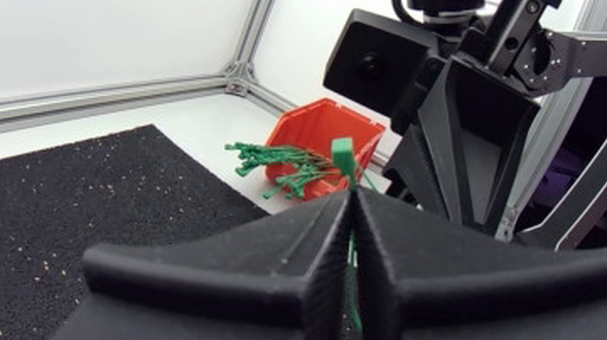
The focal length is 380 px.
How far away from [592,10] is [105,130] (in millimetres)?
936

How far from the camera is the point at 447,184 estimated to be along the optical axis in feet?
0.42

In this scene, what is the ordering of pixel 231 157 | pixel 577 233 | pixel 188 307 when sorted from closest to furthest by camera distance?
pixel 188 307 < pixel 577 233 < pixel 231 157

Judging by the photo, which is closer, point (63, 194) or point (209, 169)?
point (63, 194)

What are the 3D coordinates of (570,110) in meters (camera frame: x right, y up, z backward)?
(0.519, 0.096, -0.610)

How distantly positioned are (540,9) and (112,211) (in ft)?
1.57

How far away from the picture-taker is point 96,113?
62.3 centimetres

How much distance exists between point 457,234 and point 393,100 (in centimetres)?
14.7

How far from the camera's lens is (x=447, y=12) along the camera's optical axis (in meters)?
0.22

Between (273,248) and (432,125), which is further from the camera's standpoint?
(432,125)

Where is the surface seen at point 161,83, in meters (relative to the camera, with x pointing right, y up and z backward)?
(-0.306, 0.172, -0.760)

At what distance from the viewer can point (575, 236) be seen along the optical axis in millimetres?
345

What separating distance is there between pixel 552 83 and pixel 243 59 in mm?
816

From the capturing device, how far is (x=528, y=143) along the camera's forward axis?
674 mm

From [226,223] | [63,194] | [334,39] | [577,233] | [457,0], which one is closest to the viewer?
[457,0]

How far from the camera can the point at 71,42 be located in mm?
539

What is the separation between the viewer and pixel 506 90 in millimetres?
145

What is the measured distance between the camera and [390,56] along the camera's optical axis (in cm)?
18.7

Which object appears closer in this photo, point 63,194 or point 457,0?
point 457,0

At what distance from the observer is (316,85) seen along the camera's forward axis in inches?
35.50

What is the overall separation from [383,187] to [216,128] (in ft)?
1.21

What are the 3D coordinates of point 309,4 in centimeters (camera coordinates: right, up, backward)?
(0.8, 39.2, -84.8)

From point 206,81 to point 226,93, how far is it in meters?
0.09
